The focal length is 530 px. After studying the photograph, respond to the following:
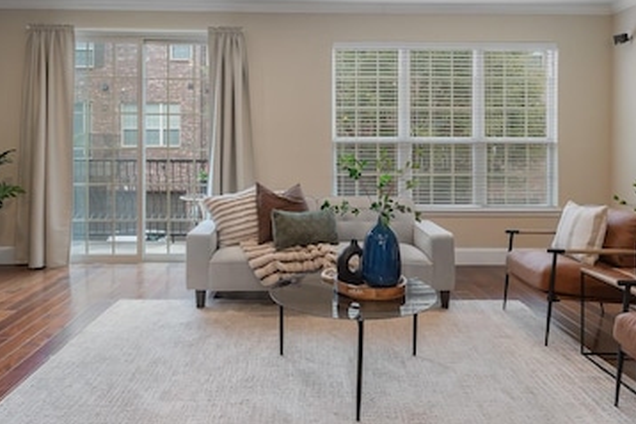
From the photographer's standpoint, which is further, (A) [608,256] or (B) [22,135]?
(B) [22,135]

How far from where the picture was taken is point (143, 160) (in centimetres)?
547

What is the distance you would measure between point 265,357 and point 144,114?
3326 mm

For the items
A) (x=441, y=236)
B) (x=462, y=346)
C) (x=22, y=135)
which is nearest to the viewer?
(x=462, y=346)

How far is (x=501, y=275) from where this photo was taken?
5.20 meters

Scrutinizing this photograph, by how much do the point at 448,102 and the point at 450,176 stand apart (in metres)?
0.80

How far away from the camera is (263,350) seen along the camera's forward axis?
323 centimetres

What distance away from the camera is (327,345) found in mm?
3316

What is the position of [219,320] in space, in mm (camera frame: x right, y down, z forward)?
(-698, 749, 3787)

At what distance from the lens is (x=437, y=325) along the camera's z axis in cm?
373

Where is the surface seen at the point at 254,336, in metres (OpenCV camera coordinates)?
(-0.41, 0.78, 3.47)

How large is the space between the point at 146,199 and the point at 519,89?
415 centimetres

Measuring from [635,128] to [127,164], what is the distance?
5148 mm

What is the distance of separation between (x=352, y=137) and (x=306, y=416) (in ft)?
11.5

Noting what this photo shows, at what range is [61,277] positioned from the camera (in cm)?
495

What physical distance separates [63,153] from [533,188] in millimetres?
4927

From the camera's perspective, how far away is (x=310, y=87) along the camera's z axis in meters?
5.39

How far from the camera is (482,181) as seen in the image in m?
5.65

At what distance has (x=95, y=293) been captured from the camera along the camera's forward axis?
446 cm

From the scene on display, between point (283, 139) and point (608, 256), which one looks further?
point (283, 139)

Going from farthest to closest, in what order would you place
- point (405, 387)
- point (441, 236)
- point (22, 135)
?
point (22, 135), point (441, 236), point (405, 387)

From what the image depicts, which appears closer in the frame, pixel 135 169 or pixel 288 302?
pixel 288 302

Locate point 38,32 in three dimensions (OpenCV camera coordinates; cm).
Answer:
(-283, -181, 508)
